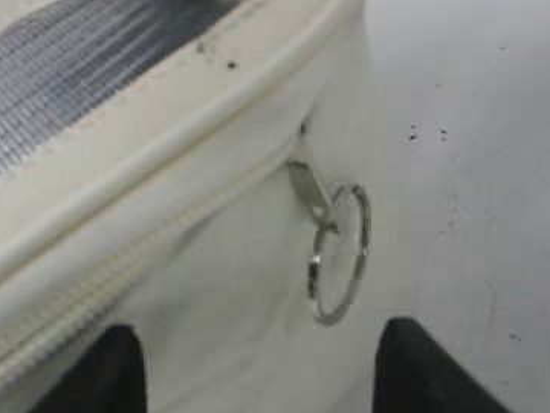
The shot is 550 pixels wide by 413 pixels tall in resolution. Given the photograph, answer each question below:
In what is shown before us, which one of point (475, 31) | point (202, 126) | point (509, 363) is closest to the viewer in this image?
point (202, 126)

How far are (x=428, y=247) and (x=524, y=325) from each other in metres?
0.04

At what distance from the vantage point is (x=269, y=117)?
0.12 metres

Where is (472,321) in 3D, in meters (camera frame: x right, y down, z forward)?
(0.056, 0.033, 0.212)

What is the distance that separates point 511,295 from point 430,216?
1.40 inches

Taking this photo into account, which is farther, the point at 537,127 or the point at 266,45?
the point at 537,127

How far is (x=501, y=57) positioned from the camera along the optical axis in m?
0.26

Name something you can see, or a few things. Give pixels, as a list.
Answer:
- zipper track (81, 299)

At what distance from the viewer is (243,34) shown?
120mm

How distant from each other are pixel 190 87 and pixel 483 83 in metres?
0.17

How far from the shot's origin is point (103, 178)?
0.11 metres

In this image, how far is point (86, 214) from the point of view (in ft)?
0.35

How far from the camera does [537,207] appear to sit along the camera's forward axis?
226mm

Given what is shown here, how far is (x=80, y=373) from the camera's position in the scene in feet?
0.33

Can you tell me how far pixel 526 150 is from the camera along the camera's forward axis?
0.24 metres

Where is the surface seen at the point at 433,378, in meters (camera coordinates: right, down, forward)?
(0.020, 0.022, 0.096)

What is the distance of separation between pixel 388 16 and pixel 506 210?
96mm

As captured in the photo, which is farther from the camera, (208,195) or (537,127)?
(537,127)
